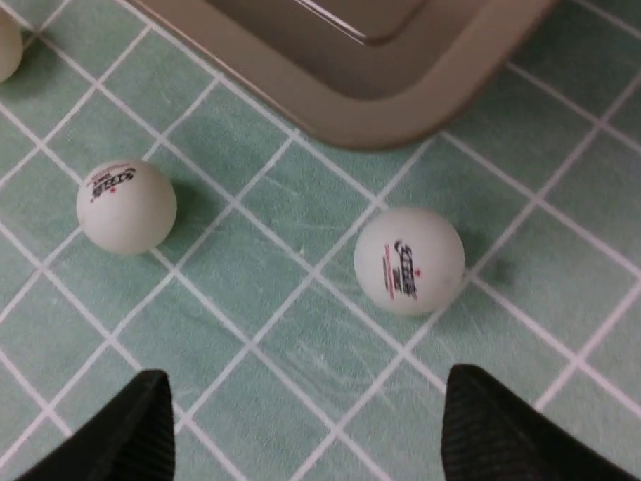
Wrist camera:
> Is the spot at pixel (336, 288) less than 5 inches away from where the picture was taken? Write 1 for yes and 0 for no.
0
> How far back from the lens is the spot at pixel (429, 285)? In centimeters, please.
The spot at pixel (429, 285) sits about 22.1 centimeters away.
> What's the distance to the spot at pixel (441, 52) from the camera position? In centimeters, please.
Roughly 27.9 centimeters.
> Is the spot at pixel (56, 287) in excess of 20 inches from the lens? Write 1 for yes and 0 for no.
0
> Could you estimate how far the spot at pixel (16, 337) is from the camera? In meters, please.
I'd say 0.277 meters.
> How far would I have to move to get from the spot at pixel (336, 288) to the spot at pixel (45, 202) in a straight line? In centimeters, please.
Close to 14.4 centimeters.
